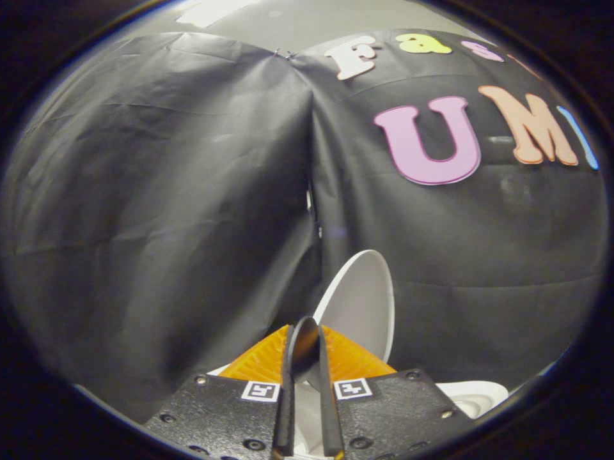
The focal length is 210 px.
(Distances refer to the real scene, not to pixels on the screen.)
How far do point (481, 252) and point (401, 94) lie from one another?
56.7cm

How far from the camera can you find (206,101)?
45.3 centimetres

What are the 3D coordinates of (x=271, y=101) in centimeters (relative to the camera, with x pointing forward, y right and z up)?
(56.3, -12.3, 50.6)

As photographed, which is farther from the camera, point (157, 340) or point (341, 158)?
point (341, 158)

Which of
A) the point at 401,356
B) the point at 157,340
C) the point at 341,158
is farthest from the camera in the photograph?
the point at 341,158

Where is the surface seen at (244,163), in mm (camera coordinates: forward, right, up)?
(450, -149, 180)

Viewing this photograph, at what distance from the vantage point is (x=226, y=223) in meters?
0.39

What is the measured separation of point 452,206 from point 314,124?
529 mm

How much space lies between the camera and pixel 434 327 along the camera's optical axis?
1.277 ft

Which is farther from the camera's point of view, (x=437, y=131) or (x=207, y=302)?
(x=437, y=131)

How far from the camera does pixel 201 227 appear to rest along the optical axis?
364 mm

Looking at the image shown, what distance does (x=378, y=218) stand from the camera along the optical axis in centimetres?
50.8

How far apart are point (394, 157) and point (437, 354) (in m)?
0.63

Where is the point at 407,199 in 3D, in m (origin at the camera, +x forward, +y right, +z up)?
(0.466, 0.248, 0.090)

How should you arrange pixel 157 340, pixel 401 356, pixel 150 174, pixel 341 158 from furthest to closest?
pixel 341 158 → pixel 401 356 → pixel 150 174 → pixel 157 340

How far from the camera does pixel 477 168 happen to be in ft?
1.14

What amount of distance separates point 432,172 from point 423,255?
24.0 cm

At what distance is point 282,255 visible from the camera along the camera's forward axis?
0.45m

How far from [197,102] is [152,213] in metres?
0.42

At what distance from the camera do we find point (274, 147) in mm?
511

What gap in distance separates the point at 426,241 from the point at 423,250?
24 millimetres

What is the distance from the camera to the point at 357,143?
1.837 ft

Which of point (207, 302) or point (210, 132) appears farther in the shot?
point (210, 132)
